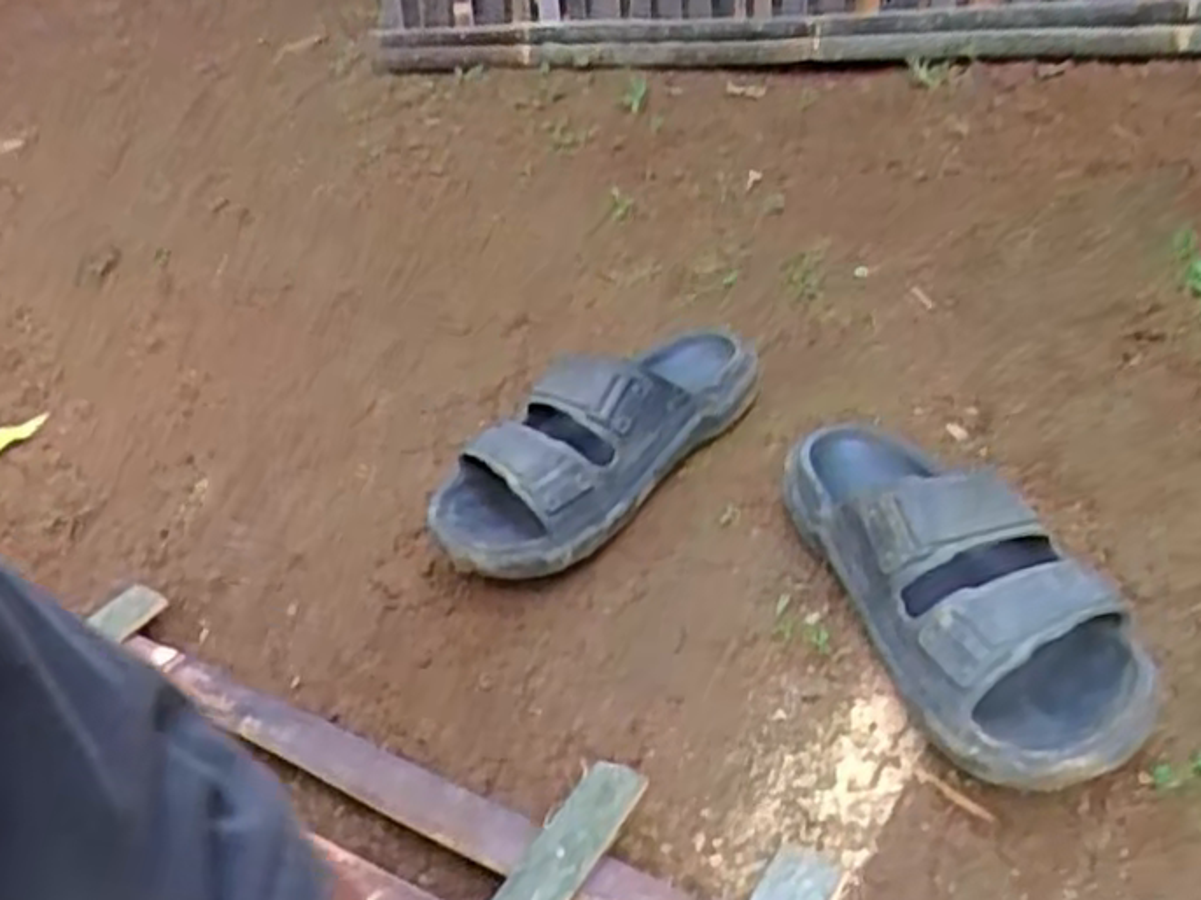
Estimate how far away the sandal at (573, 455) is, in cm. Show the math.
Edges: (461, 569), (719, 331)
Real span ≈ 23.0 cm
Apparent span = √((719 - 461)² + (569 - 331)²) = 351 px
Focal length ≈ 1140 px
Distance from the camera = focal length × real span / apparent span = 1140 × 23.0 / 351 = 74.7 cm
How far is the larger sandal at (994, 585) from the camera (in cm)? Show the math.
Edges: (848, 423), (1073, 785)
Real span ≈ 22.3 cm
Apparent span = √((1073 - 848)² + (785 - 423)²) = 426 px
Distance from the camera = focal length × real span / apparent span = 1140 × 22.3 / 426 = 59.7 cm
